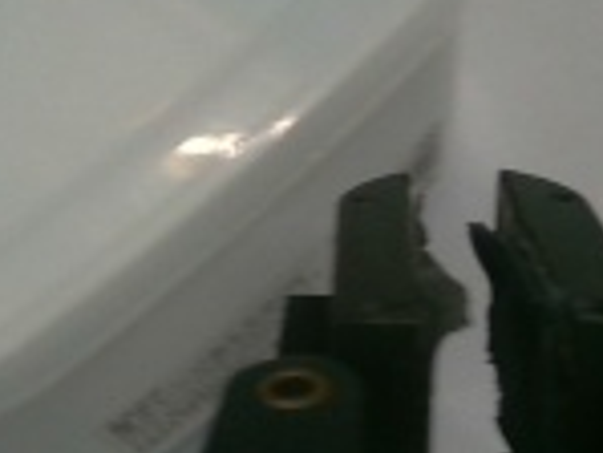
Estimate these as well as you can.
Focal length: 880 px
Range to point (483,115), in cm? approximately 17.5 cm
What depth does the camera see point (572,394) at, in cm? approximately 7.5 cm
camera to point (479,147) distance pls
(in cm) approximately 17.2 cm
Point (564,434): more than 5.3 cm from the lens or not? yes
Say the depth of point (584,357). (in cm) approximately 7.4 cm
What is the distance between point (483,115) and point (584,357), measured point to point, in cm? approximately 10.7 cm
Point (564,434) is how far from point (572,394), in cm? approximately 0.4 cm
